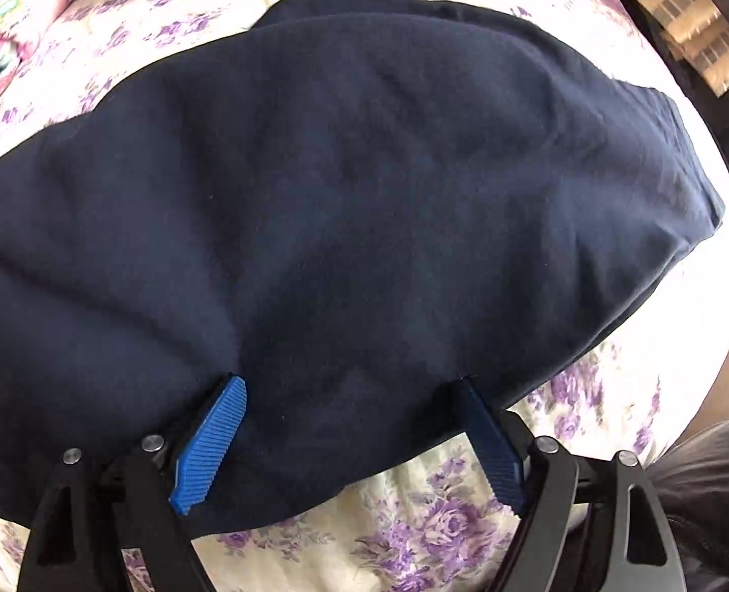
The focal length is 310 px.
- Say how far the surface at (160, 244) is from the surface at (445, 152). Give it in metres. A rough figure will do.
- Roughly 0.11 m.
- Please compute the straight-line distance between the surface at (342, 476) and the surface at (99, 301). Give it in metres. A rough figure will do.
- Roughly 0.11 m.
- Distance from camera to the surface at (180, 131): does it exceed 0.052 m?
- Yes.
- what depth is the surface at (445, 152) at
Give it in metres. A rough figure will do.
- Roughly 0.11 m.
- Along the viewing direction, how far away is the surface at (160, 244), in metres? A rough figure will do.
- Roughly 0.09 m.
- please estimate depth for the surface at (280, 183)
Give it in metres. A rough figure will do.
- Roughly 0.10 m.
